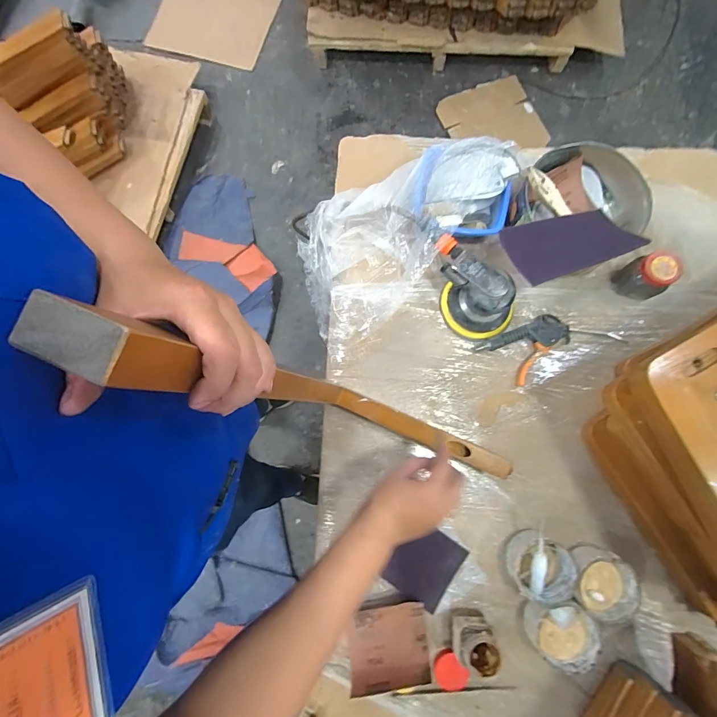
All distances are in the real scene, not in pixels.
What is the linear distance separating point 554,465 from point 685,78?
1.916 meters

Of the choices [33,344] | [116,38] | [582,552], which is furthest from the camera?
[116,38]

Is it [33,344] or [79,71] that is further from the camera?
[79,71]

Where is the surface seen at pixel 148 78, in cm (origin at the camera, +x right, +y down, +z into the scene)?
(-86.1, -114.5, 152.8)

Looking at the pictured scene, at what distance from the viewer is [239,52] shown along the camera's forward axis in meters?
1.593

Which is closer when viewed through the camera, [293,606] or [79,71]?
[293,606]

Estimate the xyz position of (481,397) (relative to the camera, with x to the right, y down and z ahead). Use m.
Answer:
(0.194, 0.062, 0.589)

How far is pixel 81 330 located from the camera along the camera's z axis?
15.7 centimetres

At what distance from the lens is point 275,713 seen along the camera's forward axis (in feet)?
0.951

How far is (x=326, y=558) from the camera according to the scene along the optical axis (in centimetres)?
36.6

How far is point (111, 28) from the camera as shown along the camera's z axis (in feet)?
5.523

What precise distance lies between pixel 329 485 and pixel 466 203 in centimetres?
49.1

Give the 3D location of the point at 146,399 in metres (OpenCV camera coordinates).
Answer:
(-0.132, 0.025, 0.233)

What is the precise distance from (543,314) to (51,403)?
24.70 inches

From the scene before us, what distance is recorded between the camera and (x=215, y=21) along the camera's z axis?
64.36 inches

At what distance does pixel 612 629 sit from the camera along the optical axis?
526 mm

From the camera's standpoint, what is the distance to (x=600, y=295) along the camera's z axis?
615 millimetres

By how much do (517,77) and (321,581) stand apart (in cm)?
192.3

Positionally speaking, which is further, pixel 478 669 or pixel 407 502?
pixel 478 669

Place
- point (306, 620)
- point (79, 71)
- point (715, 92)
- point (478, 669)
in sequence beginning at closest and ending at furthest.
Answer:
point (306, 620), point (478, 669), point (79, 71), point (715, 92)

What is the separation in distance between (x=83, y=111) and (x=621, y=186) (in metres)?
1.699

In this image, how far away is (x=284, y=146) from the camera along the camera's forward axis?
1517 mm

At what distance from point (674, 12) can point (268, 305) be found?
2.077 m
